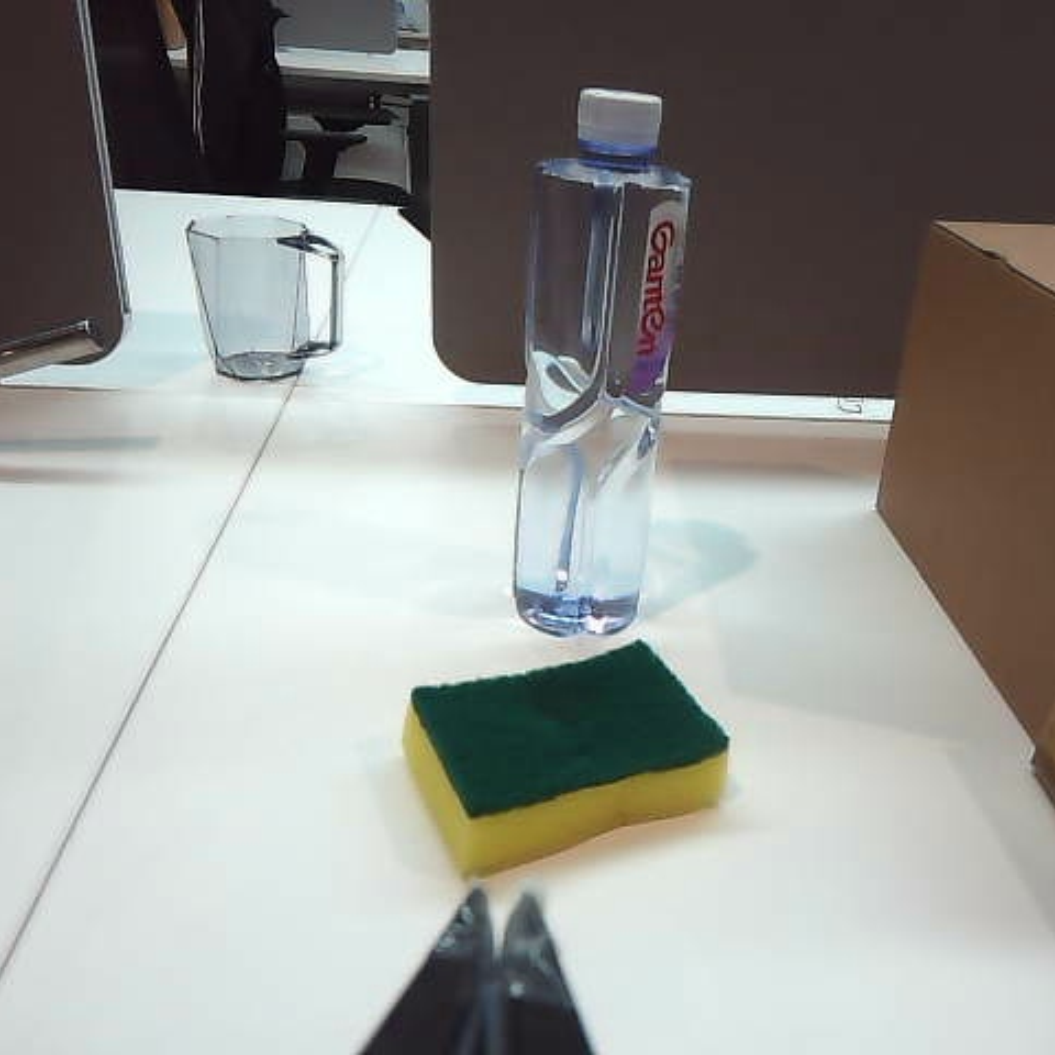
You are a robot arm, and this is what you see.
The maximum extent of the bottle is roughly 234 millimetres.
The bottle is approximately 60 millimetres in width.
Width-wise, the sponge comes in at 69 millimetres.
